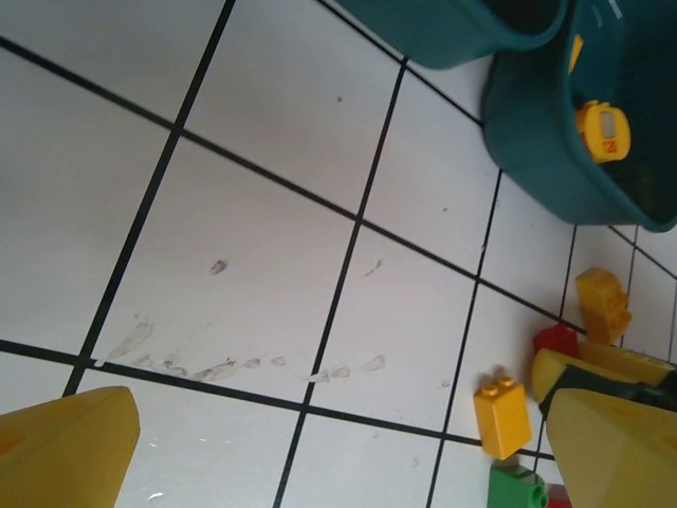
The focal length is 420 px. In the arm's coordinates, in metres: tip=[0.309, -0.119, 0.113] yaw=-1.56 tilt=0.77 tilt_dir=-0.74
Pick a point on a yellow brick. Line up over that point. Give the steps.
Yellow brick: at (502, 418)
Spot straight below the gripper: (207, 350)
Gap right in the image ~ 0.178 m
Gap up in the image ~ -0.053 m
Image right, in the arm's axes = (cos(yaw), sin(yaw)) = (cos(-1.56), sin(-1.56)) = (0.011, -1.000)
Image up, in the arm's axes = (-sin(yaw), cos(yaw)) = (1.000, 0.011)
Move = gap right * image right + gap up * image up = 0.178 * (0.011, -1.000) + (-0.053) * (1.000, 0.011) = (-0.051, -0.179) m
New position = tip + move = (0.309, -0.119) + (-0.051, -0.179) = (0.258, -0.298) m
Distance to move = sqrt((-0.051)**2 + (-0.179)**2) = 0.186 m
Lined up before the move (within 0.02 m)? 0.186 >= 0.02, so no
